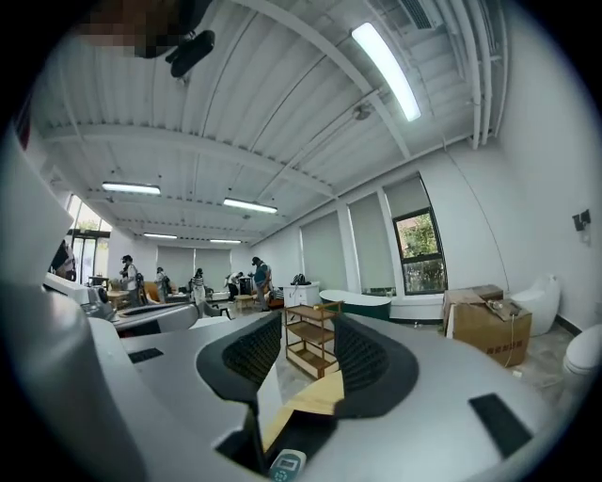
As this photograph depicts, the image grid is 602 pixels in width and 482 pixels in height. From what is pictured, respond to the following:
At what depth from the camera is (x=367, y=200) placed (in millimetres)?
3101

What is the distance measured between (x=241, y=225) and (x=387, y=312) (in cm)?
529.4

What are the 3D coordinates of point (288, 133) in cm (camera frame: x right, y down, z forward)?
(-24.9, -164.1, 183.1)

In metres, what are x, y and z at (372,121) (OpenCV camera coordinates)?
(1.002, -1.798, 1.634)

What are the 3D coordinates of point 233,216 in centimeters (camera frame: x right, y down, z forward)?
(-234.1, -86.5, 437.0)

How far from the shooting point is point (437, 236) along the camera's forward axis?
208.4cm

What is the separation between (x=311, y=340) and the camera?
1.276 metres

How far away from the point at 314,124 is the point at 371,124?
2.845 ft

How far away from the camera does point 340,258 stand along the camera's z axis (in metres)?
3.555

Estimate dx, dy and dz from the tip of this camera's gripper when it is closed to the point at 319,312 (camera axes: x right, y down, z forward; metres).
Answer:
(0.173, 0.745, 1.424)

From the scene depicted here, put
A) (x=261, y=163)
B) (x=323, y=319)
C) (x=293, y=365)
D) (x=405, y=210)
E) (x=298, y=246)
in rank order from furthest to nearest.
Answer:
(x=298, y=246) > (x=405, y=210) > (x=261, y=163) > (x=293, y=365) > (x=323, y=319)

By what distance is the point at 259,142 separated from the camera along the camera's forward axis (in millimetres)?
1926

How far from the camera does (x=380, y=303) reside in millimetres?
2079

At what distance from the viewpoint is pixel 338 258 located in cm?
360.7

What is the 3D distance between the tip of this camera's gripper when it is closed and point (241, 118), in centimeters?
234.5

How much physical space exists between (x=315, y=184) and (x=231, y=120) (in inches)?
79.63

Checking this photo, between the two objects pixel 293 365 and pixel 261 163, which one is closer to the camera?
pixel 293 365

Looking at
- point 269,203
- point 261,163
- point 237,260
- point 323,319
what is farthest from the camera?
point 237,260

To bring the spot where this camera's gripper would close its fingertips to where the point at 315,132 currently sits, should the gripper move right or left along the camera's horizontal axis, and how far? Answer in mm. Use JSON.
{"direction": "right", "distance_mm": 170}

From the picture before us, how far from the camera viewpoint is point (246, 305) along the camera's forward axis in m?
4.624

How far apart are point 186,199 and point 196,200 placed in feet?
0.822

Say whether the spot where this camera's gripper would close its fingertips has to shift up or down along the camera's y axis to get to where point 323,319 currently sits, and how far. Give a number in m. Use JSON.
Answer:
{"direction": "down", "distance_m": 0.691}

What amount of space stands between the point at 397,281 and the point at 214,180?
4302mm

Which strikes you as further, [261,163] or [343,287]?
[343,287]

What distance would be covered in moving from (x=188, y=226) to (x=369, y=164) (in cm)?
625.1

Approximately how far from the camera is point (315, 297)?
3.725 metres

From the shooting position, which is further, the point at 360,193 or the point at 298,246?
the point at 298,246
